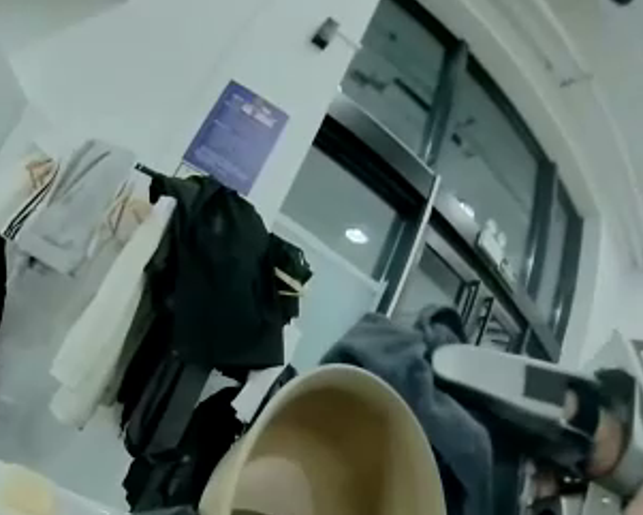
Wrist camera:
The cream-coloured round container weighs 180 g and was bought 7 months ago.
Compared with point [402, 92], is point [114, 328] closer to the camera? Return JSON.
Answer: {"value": true}
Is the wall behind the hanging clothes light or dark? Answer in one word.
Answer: Light
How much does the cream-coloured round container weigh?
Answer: 180 g
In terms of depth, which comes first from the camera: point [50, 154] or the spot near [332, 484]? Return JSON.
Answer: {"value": "spot near [332, 484]"}
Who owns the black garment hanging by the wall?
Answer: The photo can't show who owns it, so I can't tell.
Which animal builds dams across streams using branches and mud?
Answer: Beavers build dams across streams using branches and mud.
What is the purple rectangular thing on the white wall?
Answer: It is a poster or sign with pale writing on it.
